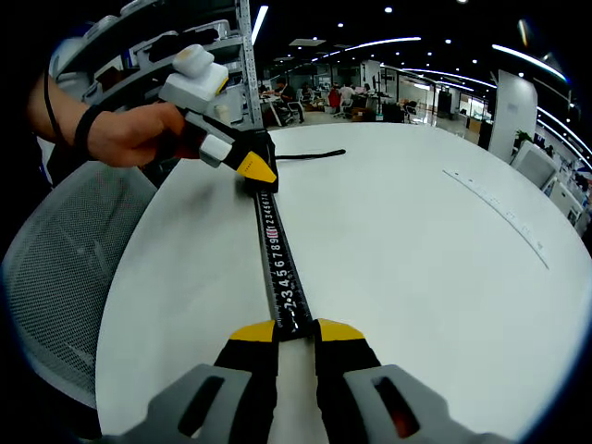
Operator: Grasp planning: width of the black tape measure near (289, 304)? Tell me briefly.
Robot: To fit around the black tape measure near (289, 304), the fingers should spread 2.5 cm.
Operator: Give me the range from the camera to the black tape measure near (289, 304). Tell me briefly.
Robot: The camera is separated from the black tape measure near (289, 304) by 12.3 cm.
